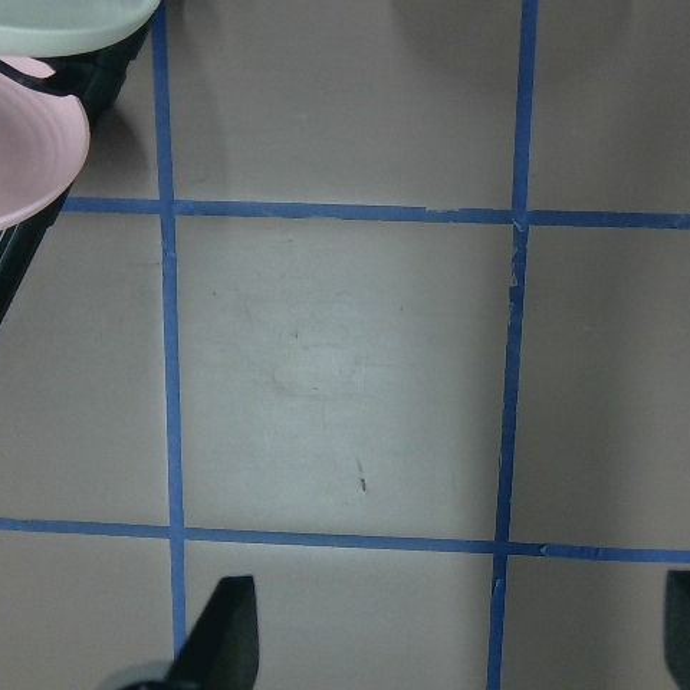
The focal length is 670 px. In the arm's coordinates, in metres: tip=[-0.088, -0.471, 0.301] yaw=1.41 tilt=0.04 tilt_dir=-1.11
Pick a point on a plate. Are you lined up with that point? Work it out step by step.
Plate: pixel (13, 140)
Going straight down, the gripper lands at: (441, 368)
Offset right in the picture ≈ -0.262 m
Offset up in the picture ≈ 0.157 m
Picture right, in the arm's axes = (cos(yaw), sin(yaw)) = (cos(1.41), sin(1.41)) = (0.160, 0.987)
Picture up, in the arm's axes = (-sin(yaw), cos(yaw)) = (-0.987, 0.160)
Move = offset right × picture right + offset up × picture up = -0.262 × (0.160, 0.987) + 0.157 × (-0.987, 0.160) = (-0.197, -0.233) m
Target = tip + move = (-0.088, -0.471) + (-0.197, -0.233) = (-0.285, -0.704) m
Length of the move = √((-0.197)² + (-0.233)²) = 0.305 m
Lined up (within 0.02 m)? 0.305 ≥ 0.02, so no
